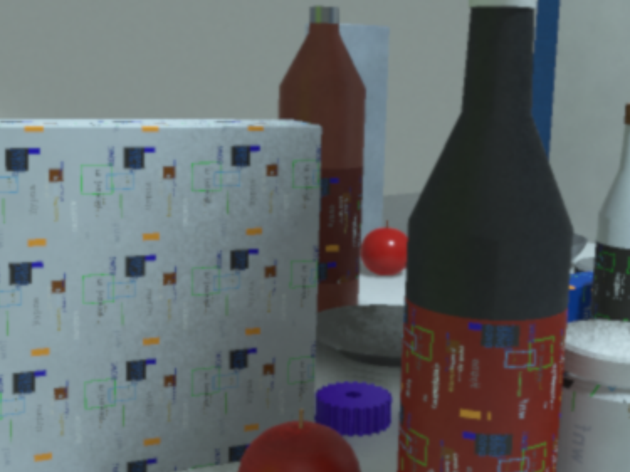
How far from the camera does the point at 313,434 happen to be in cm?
48.3

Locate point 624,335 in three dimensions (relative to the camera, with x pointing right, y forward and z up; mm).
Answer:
(157, 455, -50)

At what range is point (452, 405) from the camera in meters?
0.400

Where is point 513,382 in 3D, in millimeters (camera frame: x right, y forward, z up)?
(87, 394, -64)

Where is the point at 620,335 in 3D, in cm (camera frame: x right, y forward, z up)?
(15.5, 45.5, -5.0)

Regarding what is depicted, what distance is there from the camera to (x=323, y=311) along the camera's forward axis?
87.2 cm

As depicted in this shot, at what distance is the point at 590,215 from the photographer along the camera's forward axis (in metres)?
1.344

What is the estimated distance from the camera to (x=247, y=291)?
0.570m

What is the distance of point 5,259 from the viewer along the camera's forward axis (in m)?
0.510

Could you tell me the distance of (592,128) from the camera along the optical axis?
1326mm

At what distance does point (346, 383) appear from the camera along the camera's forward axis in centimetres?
67.7

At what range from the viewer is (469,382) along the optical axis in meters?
0.395
